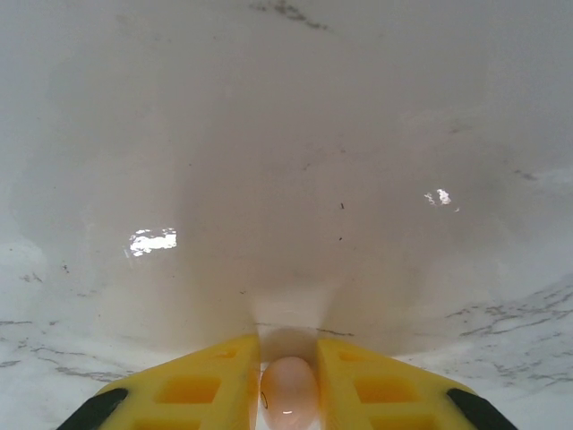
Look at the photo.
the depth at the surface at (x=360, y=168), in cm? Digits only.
6.6
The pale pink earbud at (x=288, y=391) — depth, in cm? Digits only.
8.5
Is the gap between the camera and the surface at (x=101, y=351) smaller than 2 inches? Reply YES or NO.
NO.
